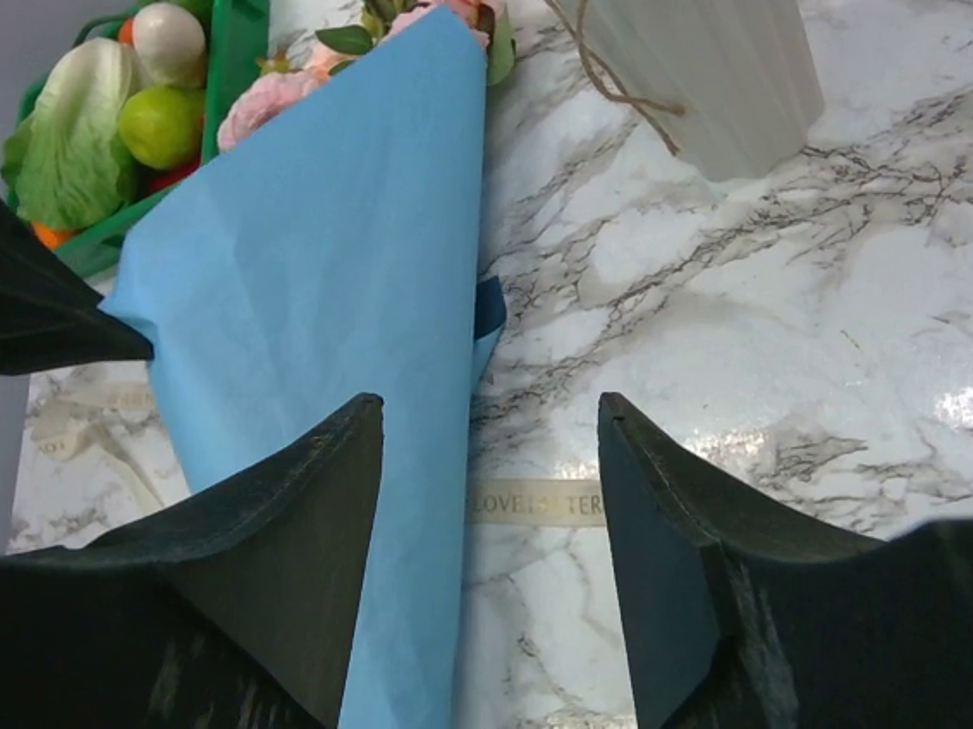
> hand lined up w/ the whitish ribbed vase located at (x=695, y=24) to within 1.9 inches? True or false?
False.
> if the hand moves 10 inches straight ahead, does it still fall short of the whitish ribbed vase located at (x=695, y=24)
True or false?
False.
